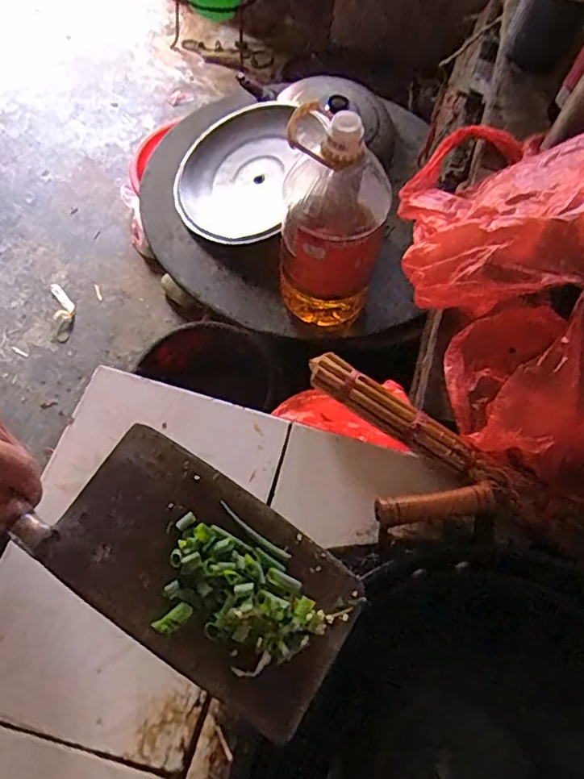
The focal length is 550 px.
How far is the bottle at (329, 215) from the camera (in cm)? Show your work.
Edges: (344, 110), (329, 330)
Physical span ≈ 34.0 cm
Span in the image = sqrt((344 - 329)^2 + (330 - 110)^2) = 221 px
Distance from the camera = focal length * physical span / span in the image = 550 * 34.0 / 221 = 84.6 cm
